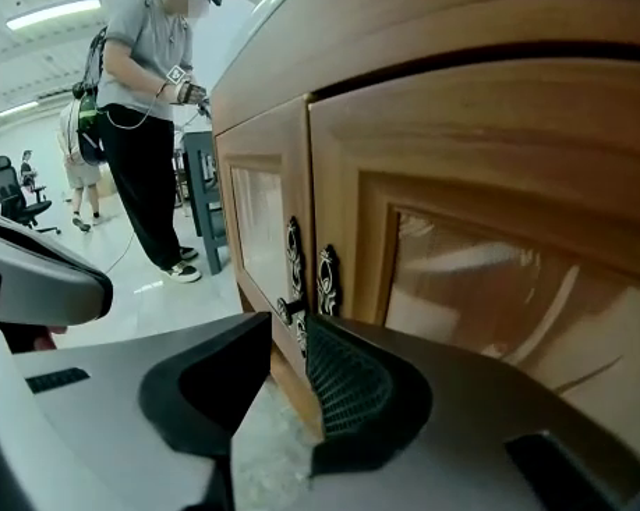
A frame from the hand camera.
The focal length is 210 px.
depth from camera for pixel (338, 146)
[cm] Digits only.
9.1
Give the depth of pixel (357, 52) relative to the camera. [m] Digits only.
0.062
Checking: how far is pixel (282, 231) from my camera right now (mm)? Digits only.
186
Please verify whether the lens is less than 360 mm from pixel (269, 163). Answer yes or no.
yes
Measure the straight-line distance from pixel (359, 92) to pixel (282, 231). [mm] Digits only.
134
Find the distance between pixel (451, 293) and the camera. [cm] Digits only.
7.7
